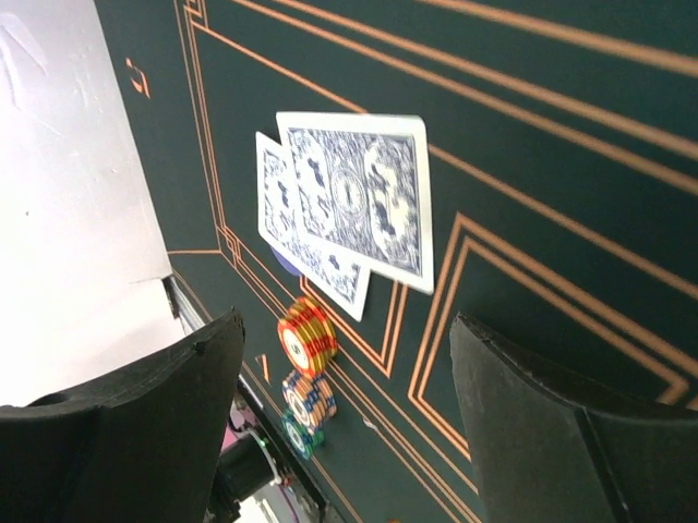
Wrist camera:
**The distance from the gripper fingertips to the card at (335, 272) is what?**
6.4 centimetres

